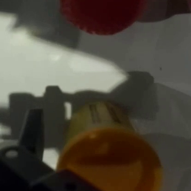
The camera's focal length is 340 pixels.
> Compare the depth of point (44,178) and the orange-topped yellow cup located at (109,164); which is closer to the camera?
Point (44,178) is in front.
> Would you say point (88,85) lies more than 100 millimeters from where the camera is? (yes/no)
yes
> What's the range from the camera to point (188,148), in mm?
Around 222 millimeters.
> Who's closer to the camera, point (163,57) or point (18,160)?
The nearer one is point (18,160).
